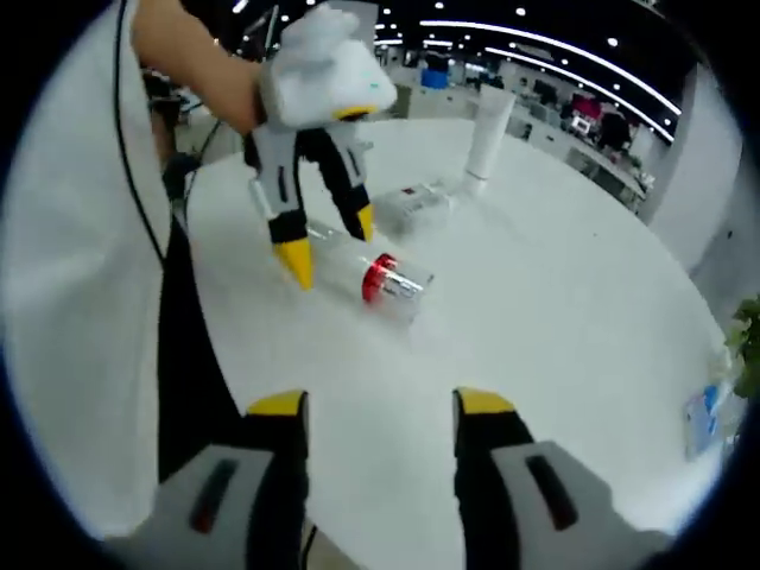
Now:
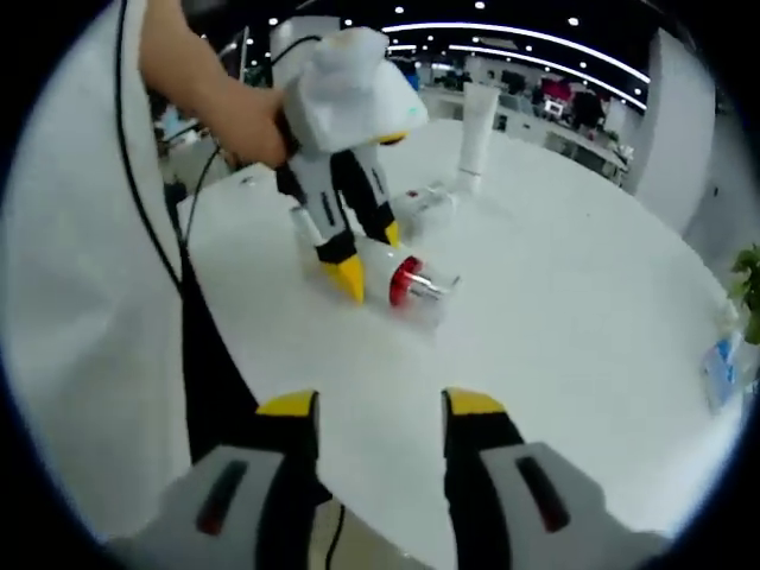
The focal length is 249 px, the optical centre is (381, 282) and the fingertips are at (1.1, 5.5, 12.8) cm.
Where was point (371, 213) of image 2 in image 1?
[344, 195]
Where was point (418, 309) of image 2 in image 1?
[392, 307]
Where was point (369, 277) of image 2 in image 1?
[339, 268]
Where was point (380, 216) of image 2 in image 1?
[353, 199]
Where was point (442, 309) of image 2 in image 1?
[416, 308]
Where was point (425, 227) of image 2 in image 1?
[417, 226]
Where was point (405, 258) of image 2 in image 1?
[381, 252]
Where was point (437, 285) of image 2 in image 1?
[411, 282]
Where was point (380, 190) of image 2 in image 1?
[356, 172]
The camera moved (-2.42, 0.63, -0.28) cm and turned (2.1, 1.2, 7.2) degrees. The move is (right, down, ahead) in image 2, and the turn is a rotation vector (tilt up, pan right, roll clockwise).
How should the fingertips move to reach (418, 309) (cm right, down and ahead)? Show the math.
In image 1: (392, 307)
Lens distortion: small
Corrected for the turn = (392, 307) rotated by (-2.1, -1.2, -7.2) degrees = (390, 315)
Parallax in x = 390 - 418 = -28 px
Pixels from centre = 390 - 381 = 9 px
Depth = (focal length * move right - pixels from centre * move ahead) / parallax = (249 * (-2.42) - 9 * (-0.28)) / (-28) = (-602.58 - (-2.52)) / (-28) = -600.06 / (-28) = 21.4 cm
Right of the camera = (x - centre x) * depth / focal length = (418 - 381) * 21.4 / 249 = 3.2 cm
Down from the camera = (y - centre y) * depth / focal length = (309 - 282) * 21.4 / 249 = 2.3 cm
From the fingertips = (right, down, depth) - fingertips = (3.2, 2.3, 21.4) - (1.1, 5.5, 12.8) = (2.1, -3.2, 8.6) cm
Between the fingers? no
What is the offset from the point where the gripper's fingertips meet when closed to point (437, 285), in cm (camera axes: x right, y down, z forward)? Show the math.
In image 1: (411, 282)
Lens distortion: small
Corrected for the turn = (411, 282) rotated by (-2.1, -1.2, -7.2) degrees = (406, 288)
Parallax in x = 406 - 437 = -31 px
Pixels from centre = 406 - 381 = 25 px
Depth = (focal length * move right - pixels from centre * move ahead) / parallax = (249 * (-2.42) - 25 * (-0.28)) / (-31) = (-602.58 - (-7)) / (-31) = -595.58 / (-31) = 19.2 cm
Right of the camera = (x - centre x) * depth / focal length = (437 - 381) * 19.2 / 249 = 4.3 cm
Down from the camera = (y - centre y) * depth / focal length = (285 - 282) * 19.2 / 249 = 0.2 cm
From the fingertips = (right, down, depth) - fingertips = (4.3, 0.2, 19.2) - (1.1, 5.5, 12.8) = (3.2, -5.3, 6.4) cm
Between the fingers? no
